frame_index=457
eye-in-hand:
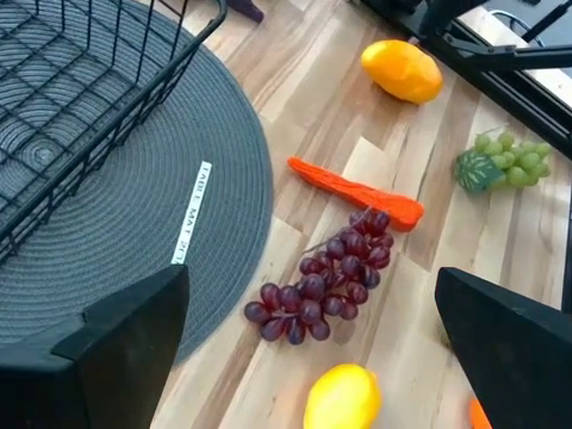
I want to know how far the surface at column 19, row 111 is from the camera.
12.1 inches
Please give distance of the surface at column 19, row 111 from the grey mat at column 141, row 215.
5.0 inches
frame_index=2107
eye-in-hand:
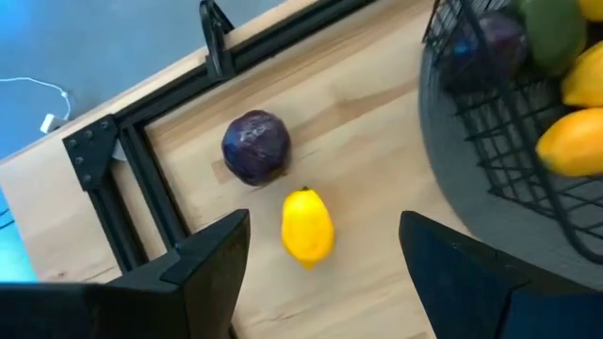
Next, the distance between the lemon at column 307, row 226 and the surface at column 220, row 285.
7.4 inches
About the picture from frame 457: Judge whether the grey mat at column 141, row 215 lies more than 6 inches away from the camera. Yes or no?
Yes
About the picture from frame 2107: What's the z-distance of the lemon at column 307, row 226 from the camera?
10.3 inches
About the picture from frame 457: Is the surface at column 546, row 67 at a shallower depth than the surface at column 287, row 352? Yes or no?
No
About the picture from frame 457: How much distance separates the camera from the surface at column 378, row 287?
14.7 inches
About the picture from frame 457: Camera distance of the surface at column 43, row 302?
10.6 inches
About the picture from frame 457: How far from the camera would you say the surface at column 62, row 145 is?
12.1 inches
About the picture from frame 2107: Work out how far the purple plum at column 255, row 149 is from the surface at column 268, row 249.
4.2 inches
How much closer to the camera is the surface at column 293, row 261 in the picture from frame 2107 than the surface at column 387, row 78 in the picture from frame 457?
5.6 inches
